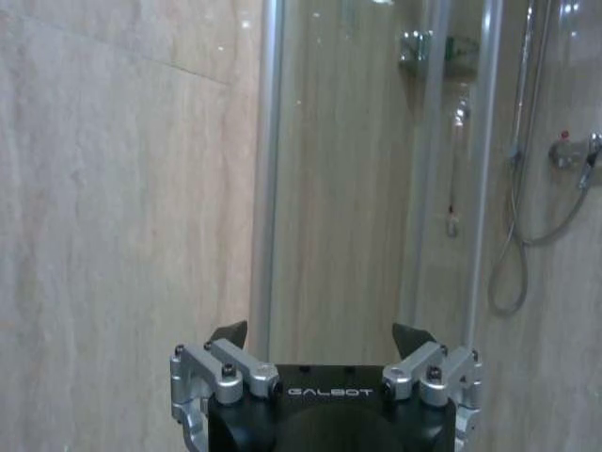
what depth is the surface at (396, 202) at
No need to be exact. Roughly 49 in
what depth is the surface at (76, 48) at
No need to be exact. Roughly 18 in
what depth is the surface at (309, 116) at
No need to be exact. Roughly 31 in
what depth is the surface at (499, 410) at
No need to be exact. Roughly 44 in
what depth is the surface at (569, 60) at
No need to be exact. Roughly 38 in
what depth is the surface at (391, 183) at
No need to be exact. Roughly 46 in
